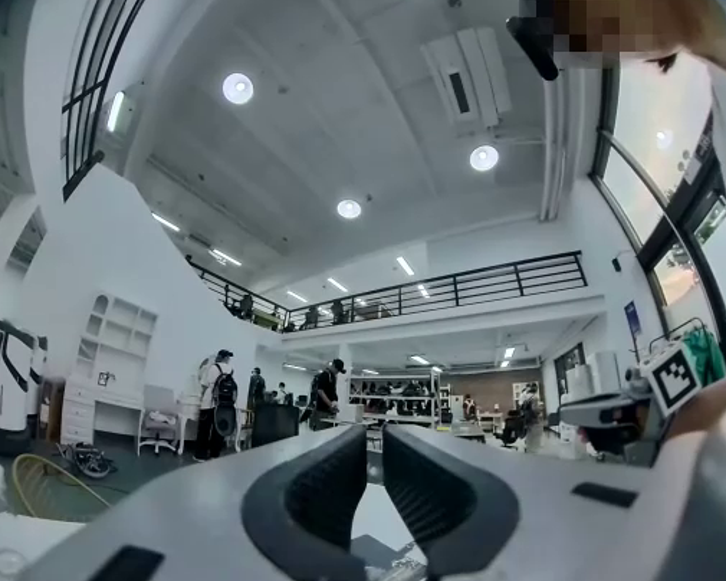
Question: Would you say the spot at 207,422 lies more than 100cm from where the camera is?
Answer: yes

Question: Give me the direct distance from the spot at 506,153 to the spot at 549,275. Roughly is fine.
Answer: approximately 285cm

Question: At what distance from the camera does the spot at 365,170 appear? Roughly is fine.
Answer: approximately 487cm

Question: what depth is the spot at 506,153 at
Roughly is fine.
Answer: approximately 393cm

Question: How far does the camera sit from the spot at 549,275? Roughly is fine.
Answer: approximately 349cm

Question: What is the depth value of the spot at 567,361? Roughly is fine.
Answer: approximately 486cm

